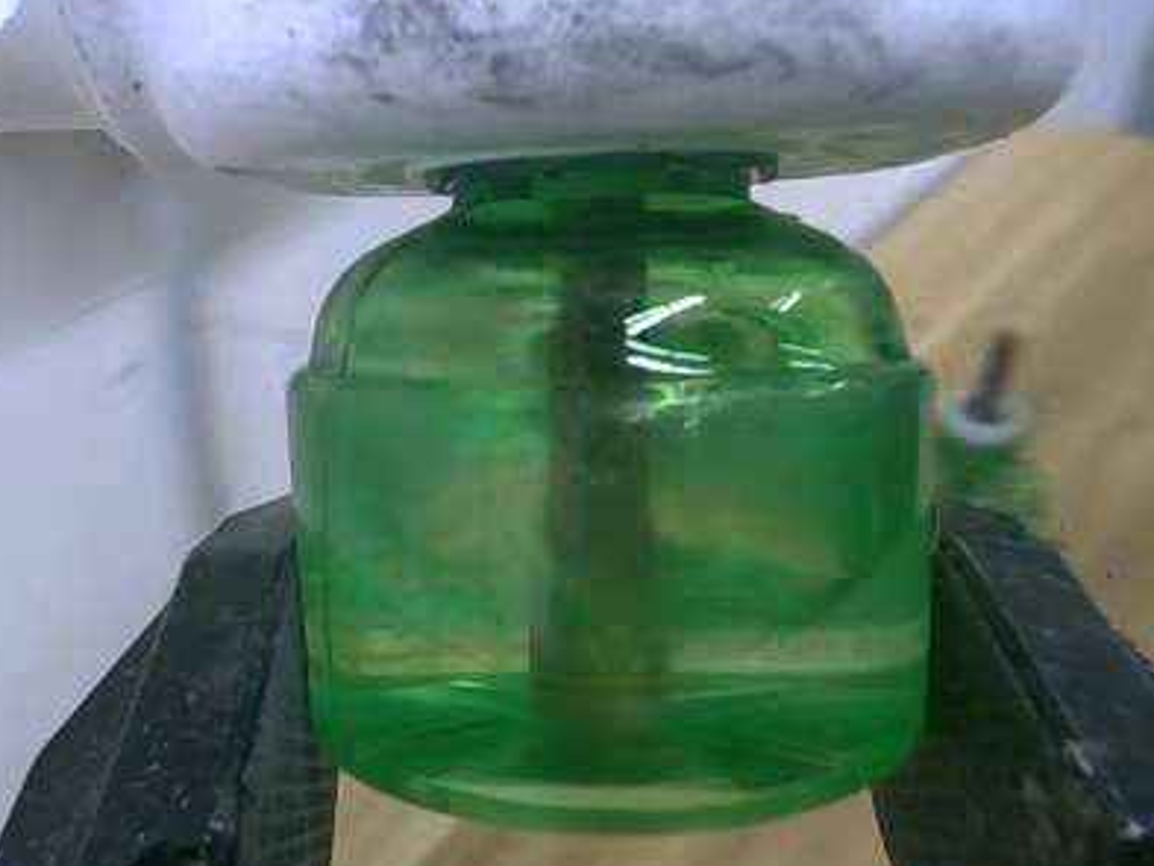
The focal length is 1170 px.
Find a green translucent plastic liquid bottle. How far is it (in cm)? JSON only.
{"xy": [609, 415], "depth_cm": 6.1}
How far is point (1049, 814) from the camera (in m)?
0.061
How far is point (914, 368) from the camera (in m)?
0.069
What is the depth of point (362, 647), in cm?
6.8
